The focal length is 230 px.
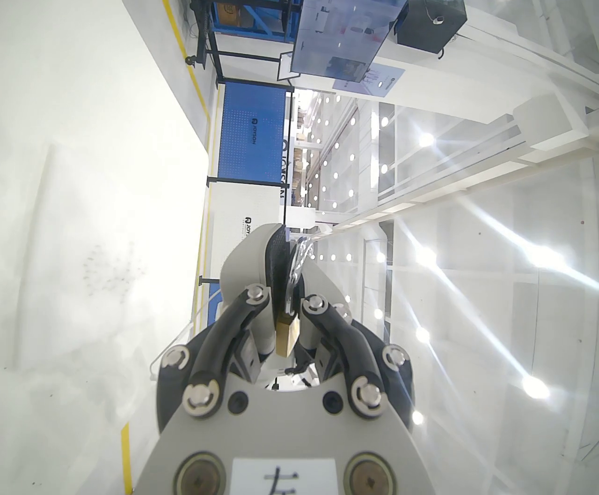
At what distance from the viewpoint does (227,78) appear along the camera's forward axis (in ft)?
9.99

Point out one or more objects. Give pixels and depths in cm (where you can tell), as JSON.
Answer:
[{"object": "silver shackle", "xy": [298, 260]}, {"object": "lock", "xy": [286, 334]}, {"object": "white table", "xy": [94, 244], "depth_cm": 24.9}]

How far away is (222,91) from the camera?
3.09 metres

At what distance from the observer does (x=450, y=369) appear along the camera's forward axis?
6.07 metres

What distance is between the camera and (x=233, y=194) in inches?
125.06

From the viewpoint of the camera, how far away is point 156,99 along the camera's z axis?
13.54 inches

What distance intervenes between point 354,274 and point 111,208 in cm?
953.8

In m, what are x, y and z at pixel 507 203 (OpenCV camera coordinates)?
(5.884, -1.224, 5.732)

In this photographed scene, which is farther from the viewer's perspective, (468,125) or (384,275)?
(384,275)

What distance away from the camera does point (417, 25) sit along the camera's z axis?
1.98m

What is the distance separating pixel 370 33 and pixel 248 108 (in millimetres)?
1815

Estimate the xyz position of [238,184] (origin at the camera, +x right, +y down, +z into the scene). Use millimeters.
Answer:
(-745, -905, 3184)

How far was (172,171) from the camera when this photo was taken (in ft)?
1.45

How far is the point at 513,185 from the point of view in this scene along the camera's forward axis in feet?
18.18

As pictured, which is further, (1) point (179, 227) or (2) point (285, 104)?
(2) point (285, 104)

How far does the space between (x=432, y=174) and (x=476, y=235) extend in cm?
217.1

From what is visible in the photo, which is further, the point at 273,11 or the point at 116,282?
the point at 273,11

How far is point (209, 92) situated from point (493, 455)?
9.55 m
